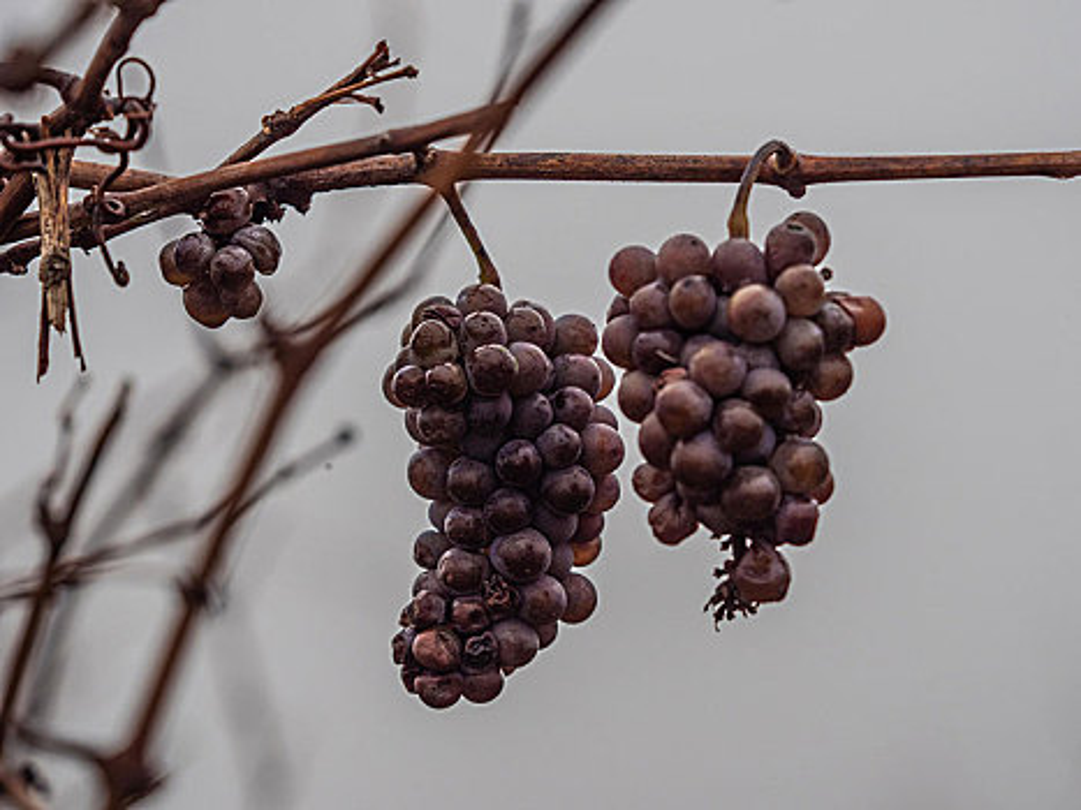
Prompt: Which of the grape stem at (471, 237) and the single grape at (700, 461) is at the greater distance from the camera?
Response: the grape stem

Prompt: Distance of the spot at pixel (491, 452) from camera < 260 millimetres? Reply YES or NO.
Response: NO

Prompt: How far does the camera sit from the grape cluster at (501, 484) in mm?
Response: approx. 549 millimetres

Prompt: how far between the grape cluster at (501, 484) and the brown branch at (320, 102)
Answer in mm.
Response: approx. 126 millimetres

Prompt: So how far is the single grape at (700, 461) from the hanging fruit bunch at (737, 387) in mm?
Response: approx. 19 millimetres

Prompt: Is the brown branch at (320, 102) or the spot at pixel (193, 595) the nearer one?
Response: the spot at pixel (193, 595)

